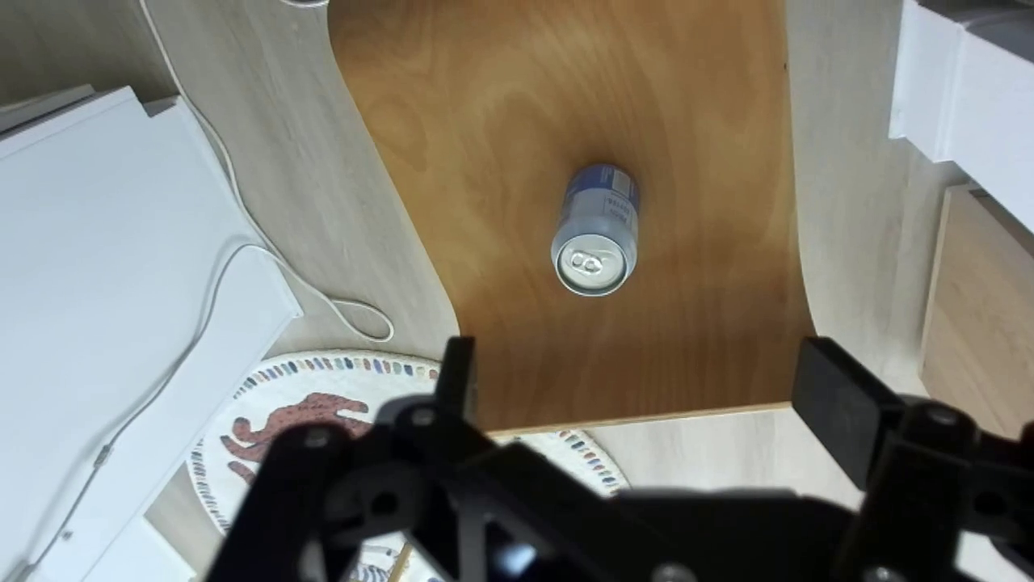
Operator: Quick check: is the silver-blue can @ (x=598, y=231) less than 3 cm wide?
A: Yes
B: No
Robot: B
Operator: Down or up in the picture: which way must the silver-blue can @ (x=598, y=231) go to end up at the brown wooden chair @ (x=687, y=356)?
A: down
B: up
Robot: A
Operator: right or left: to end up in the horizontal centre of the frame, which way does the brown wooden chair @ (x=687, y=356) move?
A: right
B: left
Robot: B
